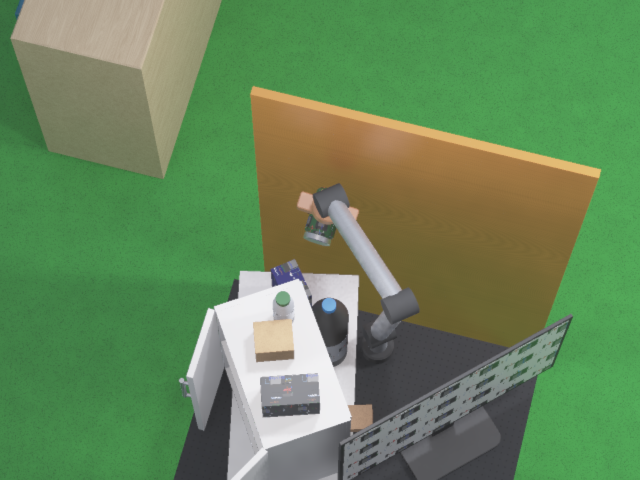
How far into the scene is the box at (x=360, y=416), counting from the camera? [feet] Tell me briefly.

That's 13.3 feet.

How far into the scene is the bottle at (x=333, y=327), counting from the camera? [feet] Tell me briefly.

That's 12.8 feet.

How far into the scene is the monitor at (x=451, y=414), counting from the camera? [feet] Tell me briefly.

That's 12.8 feet.

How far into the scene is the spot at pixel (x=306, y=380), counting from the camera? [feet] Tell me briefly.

That's 11.8 feet.

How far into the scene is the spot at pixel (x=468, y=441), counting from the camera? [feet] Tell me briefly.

That's 13.3 feet.

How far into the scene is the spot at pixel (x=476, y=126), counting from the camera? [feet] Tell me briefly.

That's 17.1 feet.

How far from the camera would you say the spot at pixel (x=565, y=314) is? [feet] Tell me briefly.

Somewhere near 16.4 feet.

